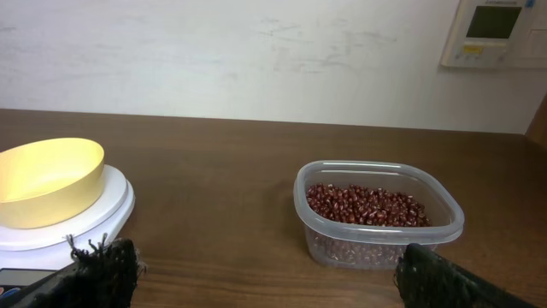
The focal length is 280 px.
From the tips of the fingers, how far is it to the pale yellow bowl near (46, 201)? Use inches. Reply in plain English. The Euclidean distance from the gripper fingertips to the pale yellow bowl is 10.2 inches.
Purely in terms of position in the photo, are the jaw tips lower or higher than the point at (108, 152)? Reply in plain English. The jaw tips are lower in the photo.
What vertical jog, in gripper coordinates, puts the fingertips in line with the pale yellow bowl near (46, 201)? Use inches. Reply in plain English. The up/down offset of the pale yellow bowl near (46, 201) from the tool axis, in the gripper's own frame, is 2.9 inches down.
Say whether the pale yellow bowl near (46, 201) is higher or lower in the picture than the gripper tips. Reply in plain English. In the picture, the pale yellow bowl near (46, 201) appears higher than the gripper tips.
